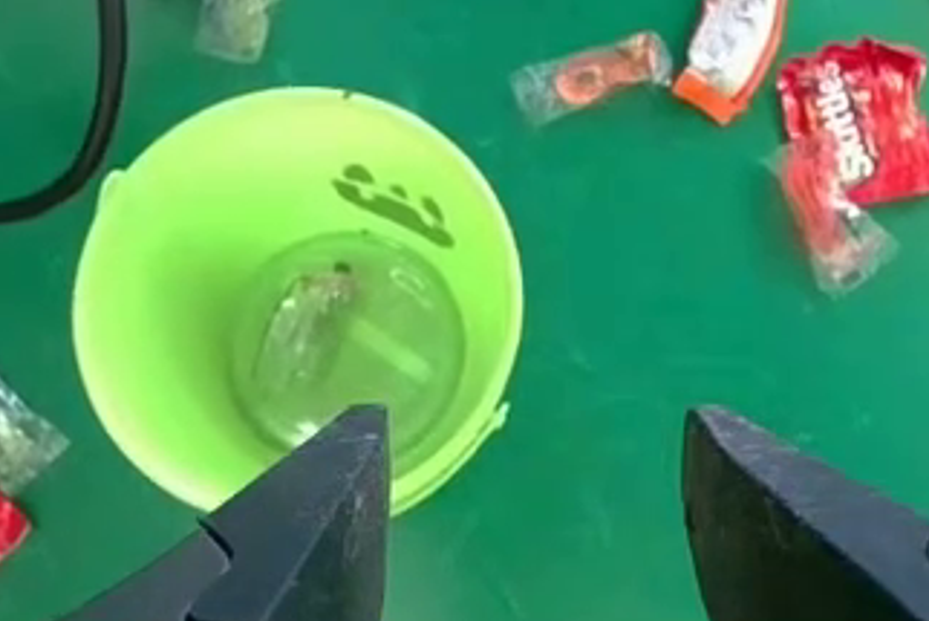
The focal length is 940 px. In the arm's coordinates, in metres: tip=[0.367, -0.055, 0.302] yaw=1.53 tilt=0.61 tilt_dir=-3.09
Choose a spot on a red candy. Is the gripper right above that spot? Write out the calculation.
Red candy: at (852, 85)
Spot straight below the gripper: (537, 519)
Offset right in the image ≈ 0.147 m
Offset up in the image ≈ 0.195 m
Image right, in the arm's axes = (cos(yaw), sin(yaw)) = (cos(1.53), sin(1.53)) = (0.041, 0.999)
Image up, in the arm's axes = (-sin(yaw), cos(yaw)) = (-0.999, 0.041)
Move = offset right × image right + offset up × image up = 0.147 × (0.041, 0.999) + 0.195 × (-0.999, 0.041) = (-0.189, 0.155) m
Target = tip + move = (0.367, -0.055) + (-0.189, 0.155) = (0.178, 0.100) m
Length of the move = √((-0.189)² + 0.155²) = 0.244 m
Lined up (within 0.02 m)? 0.244 ≥ 0.02, so no
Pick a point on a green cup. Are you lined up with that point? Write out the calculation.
Green cup: at (292, 166)
Spot straight below the gripper: (537, 519)
Offset right in the image ≈ -0.091 m
Offset up in the image ≈ 0.126 m
Image right, in the arm's axes = (cos(yaw), sin(yaw)) = (cos(1.53), sin(1.53)) = (0.041, 0.999)
Image up, in the arm's axes = (-sin(yaw), cos(yaw)) = (-0.999, 0.041)
Move = offset right × image right + offset up × image up = -0.091 × (0.041, 0.999) + 0.126 × (-0.999, 0.041) = (-0.130, -0.086) m
Target = tip + move = (0.367, -0.055) + (-0.130, -0.086) = (0.237, -0.141) m
Length of the move = √((-0.130)² + (-0.086)²) = 0.156 m
Lined up (within 0.02 m)? 0.156 ≥ 0.02, so no
